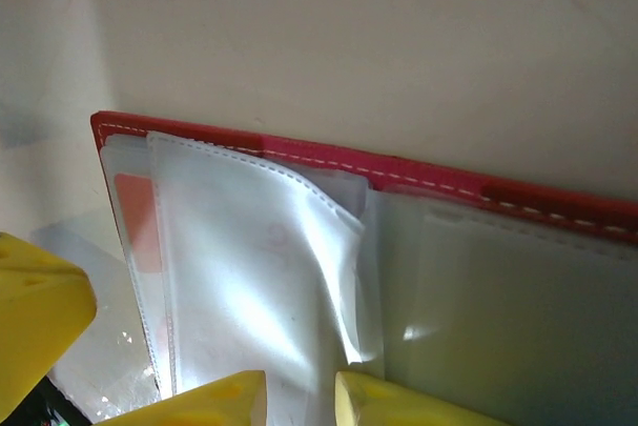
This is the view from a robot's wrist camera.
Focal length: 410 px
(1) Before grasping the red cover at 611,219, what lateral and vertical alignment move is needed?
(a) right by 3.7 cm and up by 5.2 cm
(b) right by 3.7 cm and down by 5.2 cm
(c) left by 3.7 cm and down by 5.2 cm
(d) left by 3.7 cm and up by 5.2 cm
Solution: a
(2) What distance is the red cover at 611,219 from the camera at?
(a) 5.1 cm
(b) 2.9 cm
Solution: a
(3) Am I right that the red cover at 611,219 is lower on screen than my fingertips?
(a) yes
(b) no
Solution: b
